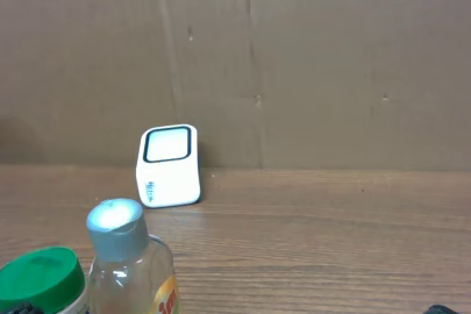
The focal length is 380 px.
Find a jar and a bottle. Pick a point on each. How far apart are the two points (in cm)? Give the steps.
Jar: pixel (40, 279), depth ≈ 29.0 cm
Bottle: pixel (133, 286), depth ≈ 21.2 cm
Offset in the image plane ≈ 9.6 cm
Depth offset = 29.0 − 21.2 = 7.8 cm
Distance = √(offset in the image plane² + depth offset²) = √(9.6² + 7.8²) = 12.4 cm
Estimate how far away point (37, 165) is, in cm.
78.4
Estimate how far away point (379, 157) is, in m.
0.594
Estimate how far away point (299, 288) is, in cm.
37.2
